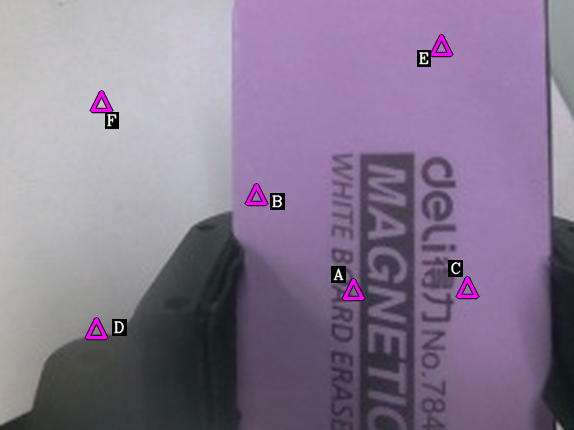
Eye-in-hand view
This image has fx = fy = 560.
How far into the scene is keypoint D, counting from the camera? 154 millimetres.
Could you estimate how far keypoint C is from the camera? 84 millimetres.
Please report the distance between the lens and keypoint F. 181 millimetres.
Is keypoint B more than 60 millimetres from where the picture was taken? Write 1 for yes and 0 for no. 1
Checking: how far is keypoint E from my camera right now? 86 millimetres.
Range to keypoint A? 88 millimetres.
